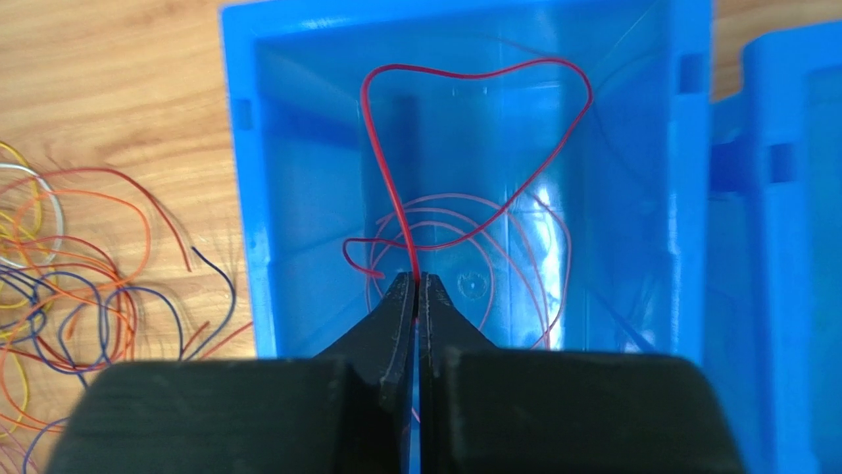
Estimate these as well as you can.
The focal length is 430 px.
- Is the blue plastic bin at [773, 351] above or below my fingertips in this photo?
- below
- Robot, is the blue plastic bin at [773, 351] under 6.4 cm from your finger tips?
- no
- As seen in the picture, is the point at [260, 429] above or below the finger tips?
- below
